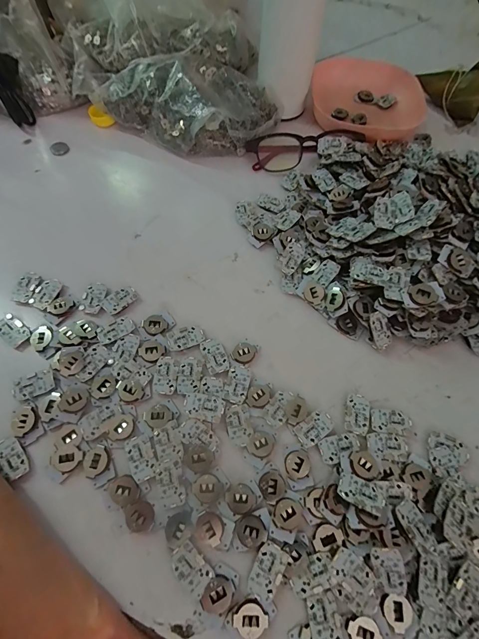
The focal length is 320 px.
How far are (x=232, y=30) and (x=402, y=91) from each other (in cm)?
22.8

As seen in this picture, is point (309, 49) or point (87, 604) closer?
point (87, 604)

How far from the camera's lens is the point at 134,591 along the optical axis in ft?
0.636

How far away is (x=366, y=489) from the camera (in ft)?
0.691

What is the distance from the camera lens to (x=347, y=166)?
34.1 cm

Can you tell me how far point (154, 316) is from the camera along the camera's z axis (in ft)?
0.882

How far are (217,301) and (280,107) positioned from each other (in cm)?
26.5

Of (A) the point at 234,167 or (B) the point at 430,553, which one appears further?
(A) the point at 234,167

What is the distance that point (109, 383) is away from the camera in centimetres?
24.2

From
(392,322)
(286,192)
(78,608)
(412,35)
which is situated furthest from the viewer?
(412,35)

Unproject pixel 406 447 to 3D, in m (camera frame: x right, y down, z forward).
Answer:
(0.124, 0.094, 0.233)

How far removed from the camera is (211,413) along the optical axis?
0.231 m

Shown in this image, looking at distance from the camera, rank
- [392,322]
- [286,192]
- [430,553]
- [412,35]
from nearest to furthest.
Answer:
[430,553], [392,322], [286,192], [412,35]

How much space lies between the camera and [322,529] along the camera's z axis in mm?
209

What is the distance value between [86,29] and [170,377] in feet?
1.290

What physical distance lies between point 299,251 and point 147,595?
276 millimetres

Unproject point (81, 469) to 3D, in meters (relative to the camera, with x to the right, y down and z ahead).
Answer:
(-0.109, 0.104, 0.218)

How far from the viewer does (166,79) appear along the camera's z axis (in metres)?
0.333

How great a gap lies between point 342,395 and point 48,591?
22.1 centimetres

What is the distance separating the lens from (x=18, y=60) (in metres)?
0.363

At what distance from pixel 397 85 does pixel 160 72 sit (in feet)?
0.993

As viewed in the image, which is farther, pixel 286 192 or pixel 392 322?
pixel 286 192

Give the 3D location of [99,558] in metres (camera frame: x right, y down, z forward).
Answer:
(-0.089, 0.152, 0.201)
